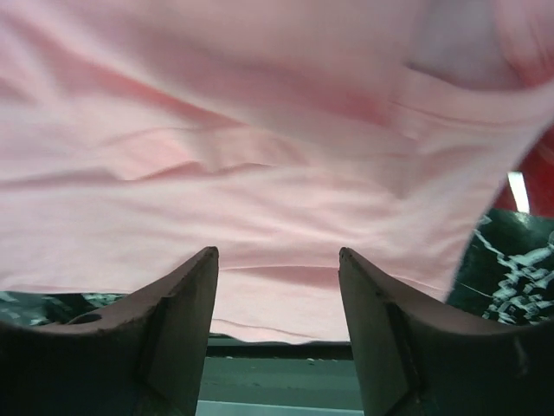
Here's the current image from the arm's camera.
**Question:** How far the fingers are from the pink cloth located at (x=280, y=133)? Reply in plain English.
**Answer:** Distance is 2.3in.

